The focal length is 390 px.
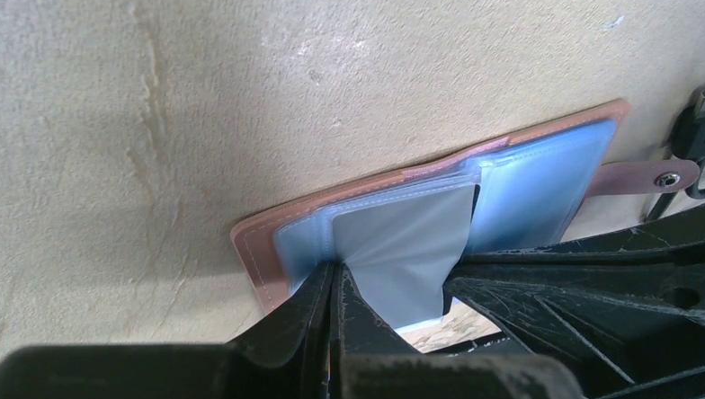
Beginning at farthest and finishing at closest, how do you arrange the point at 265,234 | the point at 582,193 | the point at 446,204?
1. the point at 582,193
2. the point at 446,204
3. the point at 265,234

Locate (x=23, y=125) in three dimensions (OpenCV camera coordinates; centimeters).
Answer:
(-6.6, -1.5, 7.7)

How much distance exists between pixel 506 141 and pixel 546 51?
0.107 feet

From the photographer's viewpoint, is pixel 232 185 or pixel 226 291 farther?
pixel 226 291

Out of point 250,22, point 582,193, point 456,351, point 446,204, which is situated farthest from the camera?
point 456,351

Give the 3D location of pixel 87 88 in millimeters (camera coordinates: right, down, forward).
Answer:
(-53, -22, 77)

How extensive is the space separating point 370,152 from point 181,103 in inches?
2.18

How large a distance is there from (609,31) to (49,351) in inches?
6.12

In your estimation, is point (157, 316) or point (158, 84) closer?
point (158, 84)

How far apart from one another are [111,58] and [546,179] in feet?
0.51

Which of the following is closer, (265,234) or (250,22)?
(250,22)

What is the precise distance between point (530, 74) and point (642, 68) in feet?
0.18

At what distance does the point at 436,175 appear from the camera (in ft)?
0.45

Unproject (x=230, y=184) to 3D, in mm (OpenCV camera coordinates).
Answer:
(-34, -4, 107)

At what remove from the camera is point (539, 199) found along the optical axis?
16.8 centimetres

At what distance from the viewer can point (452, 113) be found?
121mm

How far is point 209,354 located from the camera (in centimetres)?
3.2

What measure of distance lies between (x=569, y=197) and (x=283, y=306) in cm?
14.4

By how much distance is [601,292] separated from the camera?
0.14 meters

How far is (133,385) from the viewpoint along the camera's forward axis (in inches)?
1.18

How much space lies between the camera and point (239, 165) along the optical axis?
10.4 centimetres

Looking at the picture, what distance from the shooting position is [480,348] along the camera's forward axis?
32.1 centimetres

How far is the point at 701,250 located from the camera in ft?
0.43
